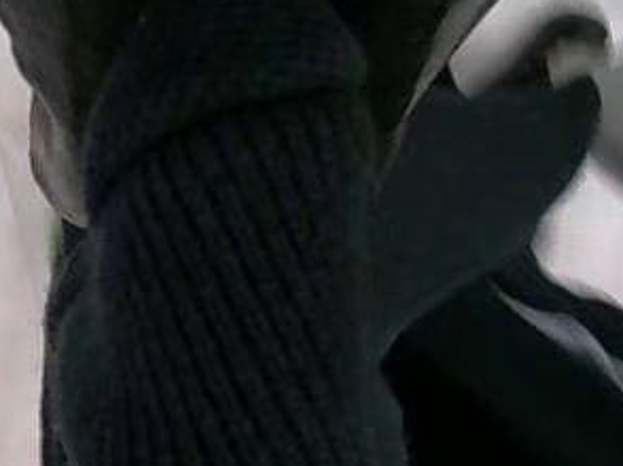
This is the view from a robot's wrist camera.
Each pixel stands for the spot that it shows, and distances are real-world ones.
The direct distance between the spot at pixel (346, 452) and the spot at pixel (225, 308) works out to 1.2 centimeters.
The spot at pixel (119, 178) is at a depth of 5.6 centimeters.
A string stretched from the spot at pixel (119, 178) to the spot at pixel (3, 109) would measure 66.2 centimeters.
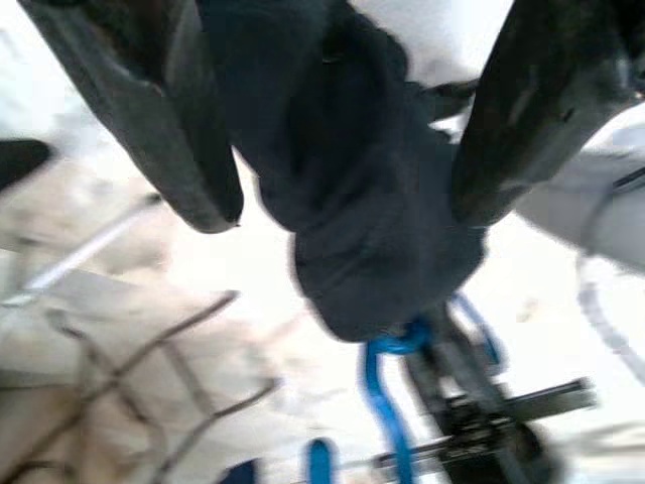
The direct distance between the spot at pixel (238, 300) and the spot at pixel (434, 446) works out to 97.1 centimeters.
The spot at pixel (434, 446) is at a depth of 21.6 centimeters.
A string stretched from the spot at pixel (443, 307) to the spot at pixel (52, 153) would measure 100.5 centimeters.
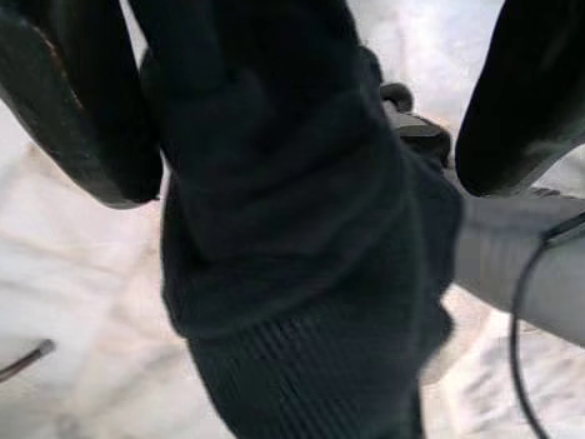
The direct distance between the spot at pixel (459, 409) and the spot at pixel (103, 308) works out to 78.9 centimeters.
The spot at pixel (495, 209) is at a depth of 32.1 centimeters.
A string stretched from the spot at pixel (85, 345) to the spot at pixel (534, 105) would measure 103.8 centimeters.
